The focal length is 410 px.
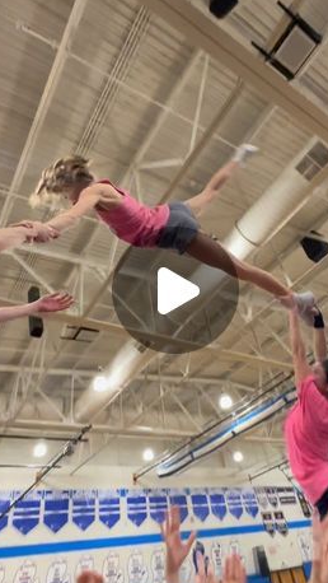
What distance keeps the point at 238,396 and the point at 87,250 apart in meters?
5.44

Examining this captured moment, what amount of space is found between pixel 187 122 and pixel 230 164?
69.4 inches

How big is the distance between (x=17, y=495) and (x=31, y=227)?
7.86m

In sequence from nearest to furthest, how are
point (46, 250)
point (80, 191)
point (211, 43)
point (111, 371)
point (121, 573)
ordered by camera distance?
point (80, 191), point (211, 43), point (46, 250), point (111, 371), point (121, 573)

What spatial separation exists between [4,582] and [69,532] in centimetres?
126

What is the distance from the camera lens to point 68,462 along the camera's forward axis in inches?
336

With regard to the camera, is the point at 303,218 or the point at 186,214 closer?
the point at 186,214

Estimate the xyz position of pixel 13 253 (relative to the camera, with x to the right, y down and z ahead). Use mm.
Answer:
(-1611, -404, 4479)

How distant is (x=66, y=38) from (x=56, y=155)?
1.24 meters

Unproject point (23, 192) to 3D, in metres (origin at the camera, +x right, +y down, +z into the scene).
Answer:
(-1.42, -1.00, 4.22)

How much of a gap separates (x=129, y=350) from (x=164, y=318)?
12.3 ft

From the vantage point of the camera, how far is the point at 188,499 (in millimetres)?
9512

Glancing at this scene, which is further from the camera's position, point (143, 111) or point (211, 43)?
point (143, 111)

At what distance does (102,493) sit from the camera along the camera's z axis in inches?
336

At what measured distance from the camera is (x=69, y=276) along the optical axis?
17.6ft

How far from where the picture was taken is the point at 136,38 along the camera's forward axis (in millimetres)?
3200

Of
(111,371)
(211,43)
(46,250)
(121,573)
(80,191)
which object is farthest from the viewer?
(121,573)

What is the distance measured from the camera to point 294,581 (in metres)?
9.47

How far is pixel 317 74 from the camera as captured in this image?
3619 mm

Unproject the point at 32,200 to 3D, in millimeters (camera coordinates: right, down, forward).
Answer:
(-582, -404, 1850)

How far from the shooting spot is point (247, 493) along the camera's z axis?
10.3m

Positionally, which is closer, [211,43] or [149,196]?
[211,43]

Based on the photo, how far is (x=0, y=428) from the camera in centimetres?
772
